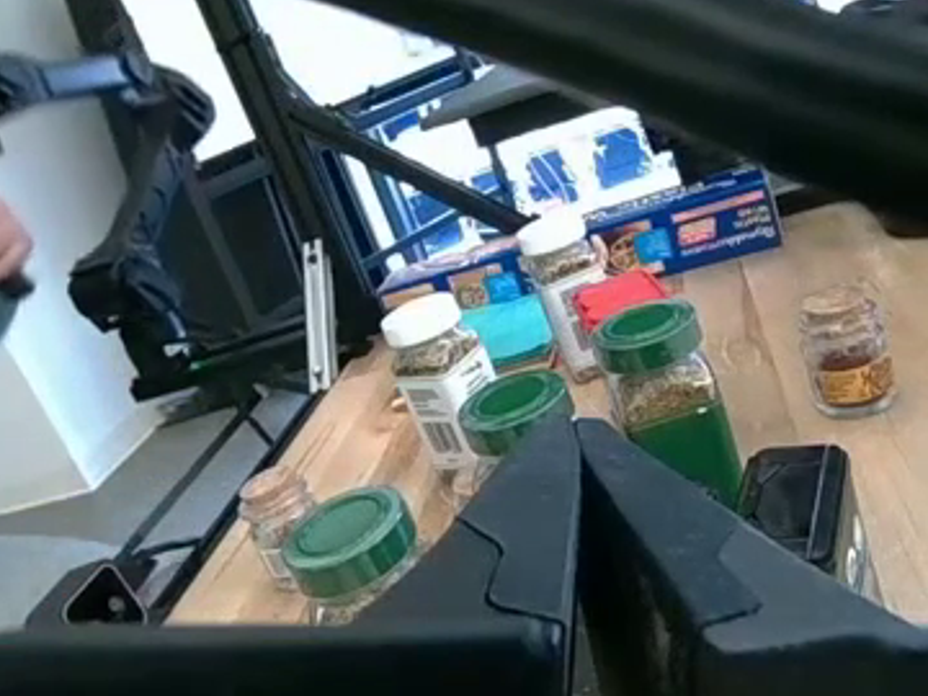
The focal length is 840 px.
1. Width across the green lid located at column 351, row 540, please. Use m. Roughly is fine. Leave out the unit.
0.04
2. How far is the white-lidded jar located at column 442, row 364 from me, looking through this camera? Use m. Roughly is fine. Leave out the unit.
0.50
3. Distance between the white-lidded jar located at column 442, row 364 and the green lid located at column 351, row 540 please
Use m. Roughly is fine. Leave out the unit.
0.23
